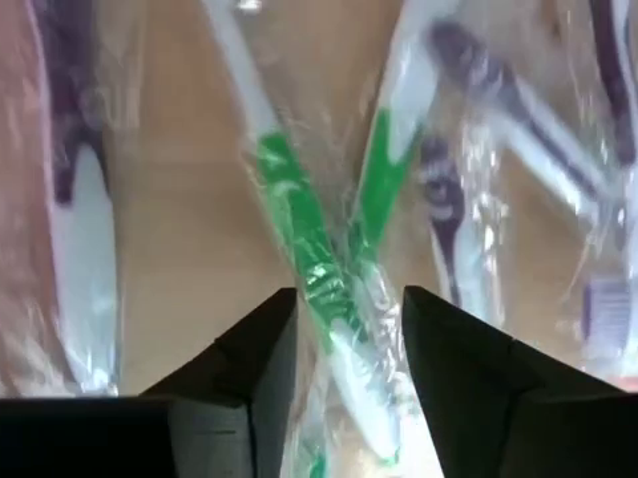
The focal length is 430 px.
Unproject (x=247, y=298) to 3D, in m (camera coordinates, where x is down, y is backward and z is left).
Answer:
(0.016, -0.118, 0.019)

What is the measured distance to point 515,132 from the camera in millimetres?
121

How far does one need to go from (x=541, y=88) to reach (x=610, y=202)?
0.154ft

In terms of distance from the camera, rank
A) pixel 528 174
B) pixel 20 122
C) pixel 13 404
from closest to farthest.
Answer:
pixel 13 404 < pixel 20 122 < pixel 528 174

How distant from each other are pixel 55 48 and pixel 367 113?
0.070m

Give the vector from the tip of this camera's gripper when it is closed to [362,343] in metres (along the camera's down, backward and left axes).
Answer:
(0.014, -0.022, -0.003)

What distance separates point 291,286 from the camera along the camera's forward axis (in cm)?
12.0

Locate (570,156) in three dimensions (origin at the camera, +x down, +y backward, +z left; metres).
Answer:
(-0.025, -0.128, -0.075)

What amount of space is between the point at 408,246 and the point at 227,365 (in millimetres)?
74

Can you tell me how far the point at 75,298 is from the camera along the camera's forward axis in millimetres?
103

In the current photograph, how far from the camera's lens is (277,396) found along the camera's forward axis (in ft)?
0.257

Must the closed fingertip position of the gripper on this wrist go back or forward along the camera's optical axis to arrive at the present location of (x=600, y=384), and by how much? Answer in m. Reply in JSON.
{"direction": "back", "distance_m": 0.048}

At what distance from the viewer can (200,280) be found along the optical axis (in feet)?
0.367

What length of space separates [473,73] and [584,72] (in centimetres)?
3.5

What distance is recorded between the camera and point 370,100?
0.109m

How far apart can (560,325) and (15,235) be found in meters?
0.174

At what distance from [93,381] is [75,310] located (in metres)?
0.021

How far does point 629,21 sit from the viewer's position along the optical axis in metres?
0.116

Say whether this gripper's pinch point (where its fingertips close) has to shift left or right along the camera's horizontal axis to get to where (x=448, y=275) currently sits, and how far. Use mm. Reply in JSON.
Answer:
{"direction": "right", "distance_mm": 30}

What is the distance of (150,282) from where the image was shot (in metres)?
0.108

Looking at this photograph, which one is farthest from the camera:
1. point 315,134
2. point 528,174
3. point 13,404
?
point 528,174

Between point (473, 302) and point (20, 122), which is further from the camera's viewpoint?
point (473, 302)

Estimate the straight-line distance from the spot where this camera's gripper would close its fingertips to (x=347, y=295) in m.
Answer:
0.015

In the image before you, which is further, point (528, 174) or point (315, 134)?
point (528, 174)

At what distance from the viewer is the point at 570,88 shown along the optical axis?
0.395ft

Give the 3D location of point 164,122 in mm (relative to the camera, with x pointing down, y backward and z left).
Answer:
(-26, -96, 35)

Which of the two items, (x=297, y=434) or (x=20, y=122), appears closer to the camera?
(x=20, y=122)
